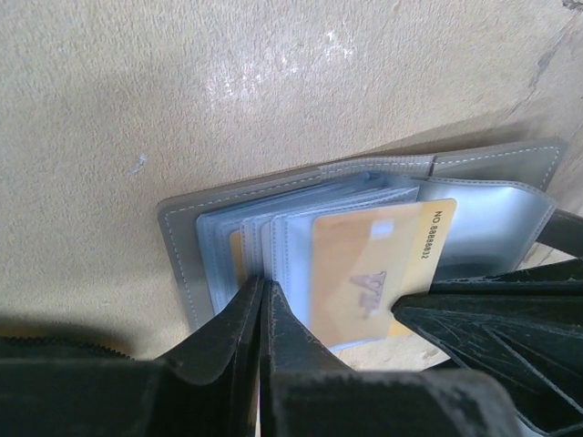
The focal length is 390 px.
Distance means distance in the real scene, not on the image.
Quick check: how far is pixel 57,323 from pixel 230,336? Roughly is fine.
9 cm
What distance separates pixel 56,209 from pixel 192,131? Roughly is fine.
5 cm
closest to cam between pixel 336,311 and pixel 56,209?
pixel 56,209
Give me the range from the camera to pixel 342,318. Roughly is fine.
17 cm
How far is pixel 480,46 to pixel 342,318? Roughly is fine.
12 cm
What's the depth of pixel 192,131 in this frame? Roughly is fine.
12 cm
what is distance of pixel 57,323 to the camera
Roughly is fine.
14 cm
